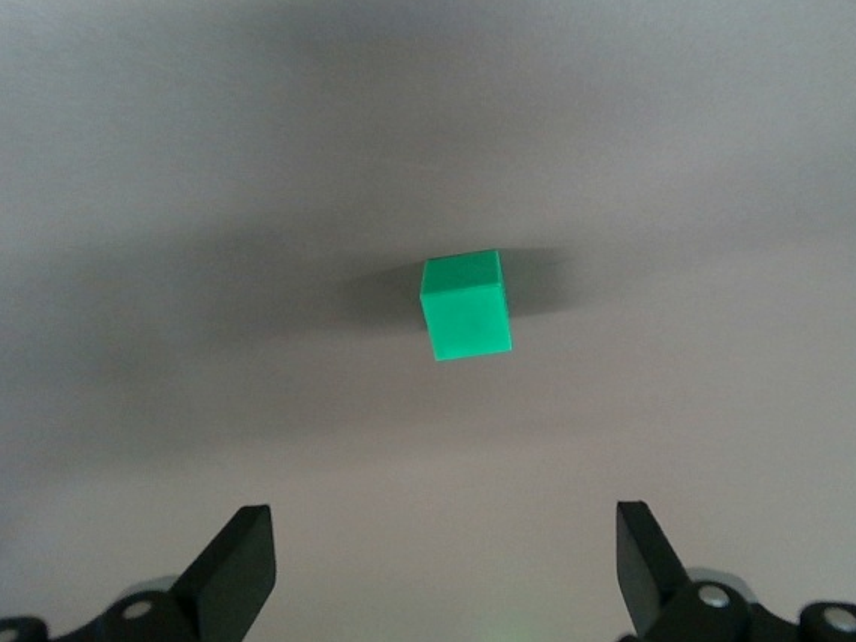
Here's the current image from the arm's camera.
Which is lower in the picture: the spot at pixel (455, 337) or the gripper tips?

The gripper tips are lower in the picture.

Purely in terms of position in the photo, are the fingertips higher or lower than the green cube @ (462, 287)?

In the photo, the fingertips appear lower than the green cube @ (462, 287).

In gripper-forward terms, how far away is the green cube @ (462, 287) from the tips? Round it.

Something like 0.09m.

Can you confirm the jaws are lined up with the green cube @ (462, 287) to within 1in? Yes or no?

No

